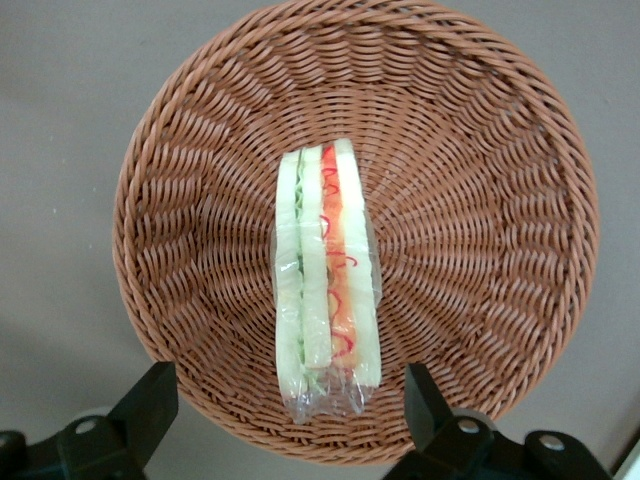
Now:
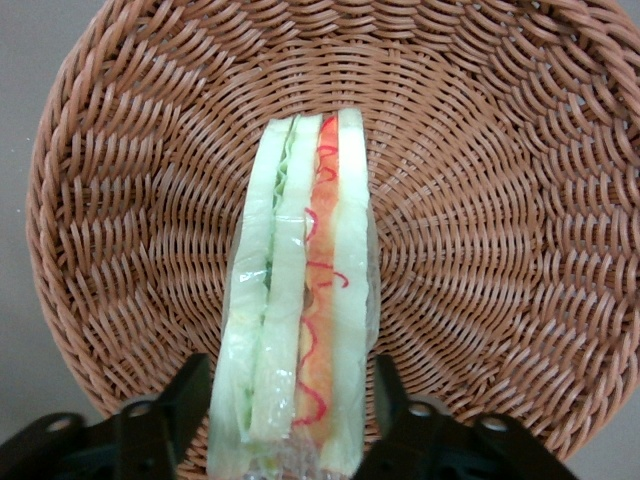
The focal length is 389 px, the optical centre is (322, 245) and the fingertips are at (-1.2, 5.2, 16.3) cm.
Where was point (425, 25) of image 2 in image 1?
[389, 71]
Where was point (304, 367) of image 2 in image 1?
[334, 321]
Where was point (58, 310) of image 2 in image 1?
[141, 315]
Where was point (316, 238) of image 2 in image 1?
[330, 235]
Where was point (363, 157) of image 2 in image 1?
[356, 173]
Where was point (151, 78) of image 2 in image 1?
[193, 134]
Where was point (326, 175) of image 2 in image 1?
[331, 190]
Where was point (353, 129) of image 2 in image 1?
[346, 154]
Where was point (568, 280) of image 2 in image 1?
[524, 246]
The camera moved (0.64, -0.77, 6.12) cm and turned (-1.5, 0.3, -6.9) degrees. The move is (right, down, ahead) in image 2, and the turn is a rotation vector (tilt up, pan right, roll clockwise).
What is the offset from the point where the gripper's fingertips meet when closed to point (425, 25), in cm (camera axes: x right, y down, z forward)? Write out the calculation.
Same point in image 1: (389, 71)
Lens distortion: small
Without the rotation = (389, 71) rotated by (1.5, -0.3, 6.9) degrees = (409, 68)
Parallax in y = 68 - 25 = 43 px
Pixels from centre = 68 - 245 = -177 px
Depth = (focal length * move down - pixels from centre * move ahead) / parallax = (389 * (-0.77) - (-177) * 6.12) / 43 = (-299.53 - (-1083.24)) / 43 = 783.71 / 43 = 18.2 cm
Right of the camera = (x - centre x) * depth / focal length = (425 - 322) * 18.2 / 389 = 4.8 cm
Down from the camera = (y - centre y) * depth / focal length = (25 - 245) * 18.2 / 389 = -10.3 cm
Offset = (right, down, depth) - fingertips = (4.8, -10.3, 18.2) - (-1.2, 5.2, 16.3) = (6.0, -15.5, 1.9) cm
Between the fingers? no
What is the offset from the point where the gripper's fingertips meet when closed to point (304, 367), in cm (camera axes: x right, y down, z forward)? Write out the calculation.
Same point in image 1: (334, 321)
Lens distortion: small
Without the rotation = (334, 321) rotated by (1.5, -0.3, 6.9) degrees = (323, 311)
Parallax in y = 311 - 367 = -56 px
Pixels from centre = 311 - 245 = 66 px
Depth = (focal length * move down - pixels from centre * move ahead) / parallax = (389 * (-0.77) - 66 * 6.12) / (-56) = (-299.53 - 403.92) / (-56) = -703.45 / (-56) = 12.6 cm
Right of the camera = (x - centre x) * depth / focal length = (304 - 322) * 12.6 / 389 = -0.6 cm
Down from the camera = (y - centre y) * depth / focal length = (367 - 245) * 12.6 / 389 = 4.0 cm
Offset = (right, down, depth) - fingertips = (-0.6, 4.0, 12.6) - (-1.2, 5.2, 16.3) = (0.6, -1.2, -3.7) cm
Between the fingers? no
